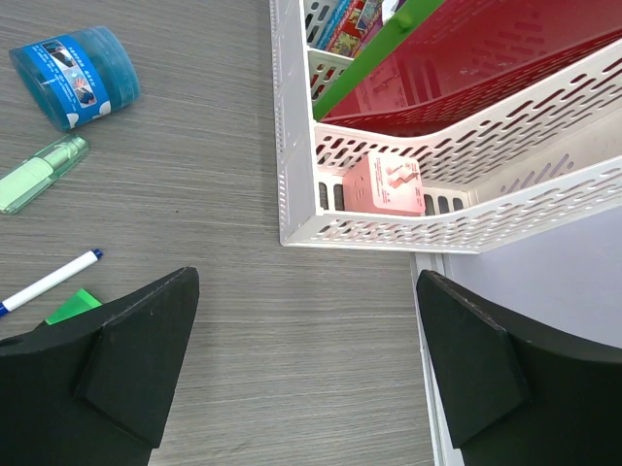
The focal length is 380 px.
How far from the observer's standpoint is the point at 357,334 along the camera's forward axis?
0.373 m

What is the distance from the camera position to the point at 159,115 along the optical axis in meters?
0.366

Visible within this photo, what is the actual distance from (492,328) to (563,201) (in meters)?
0.275

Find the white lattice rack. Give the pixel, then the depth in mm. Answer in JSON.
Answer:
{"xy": [293, 146], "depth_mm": 355}

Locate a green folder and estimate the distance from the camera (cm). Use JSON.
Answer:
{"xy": [380, 53], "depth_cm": 24.3}

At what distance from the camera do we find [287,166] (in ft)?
1.206

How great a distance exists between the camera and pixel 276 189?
389 mm

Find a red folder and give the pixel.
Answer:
(467, 58)

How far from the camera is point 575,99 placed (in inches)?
12.09

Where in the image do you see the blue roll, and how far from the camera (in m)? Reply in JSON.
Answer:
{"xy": [76, 76], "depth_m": 0.284}

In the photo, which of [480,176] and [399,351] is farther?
[480,176]

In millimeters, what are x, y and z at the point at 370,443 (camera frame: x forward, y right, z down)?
(345, 53, 192)

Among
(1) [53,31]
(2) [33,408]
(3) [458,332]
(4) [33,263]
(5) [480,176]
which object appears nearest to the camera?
(2) [33,408]

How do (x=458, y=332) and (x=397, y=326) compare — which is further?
(x=397, y=326)

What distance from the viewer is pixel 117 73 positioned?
30.2 cm

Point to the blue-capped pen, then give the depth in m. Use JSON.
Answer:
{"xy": [49, 282], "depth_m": 0.283}

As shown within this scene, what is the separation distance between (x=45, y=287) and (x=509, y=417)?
315mm

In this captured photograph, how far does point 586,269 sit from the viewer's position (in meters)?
0.355

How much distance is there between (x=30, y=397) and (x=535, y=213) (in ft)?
1.187

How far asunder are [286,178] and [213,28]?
0.204m

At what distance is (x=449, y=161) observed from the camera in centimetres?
39.7

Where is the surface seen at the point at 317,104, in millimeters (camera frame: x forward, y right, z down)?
(315, 4, -106)
